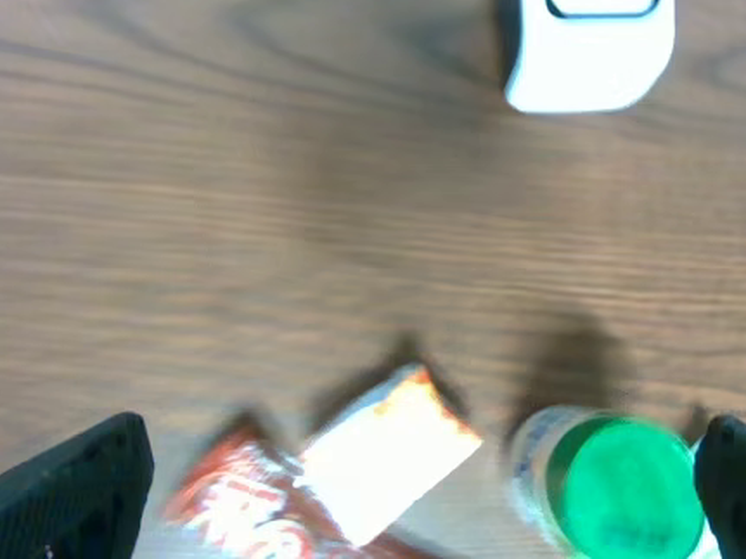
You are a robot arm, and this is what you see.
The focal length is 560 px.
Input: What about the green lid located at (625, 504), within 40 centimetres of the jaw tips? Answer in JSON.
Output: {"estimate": true}
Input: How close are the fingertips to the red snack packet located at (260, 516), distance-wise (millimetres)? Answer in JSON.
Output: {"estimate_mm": 201}
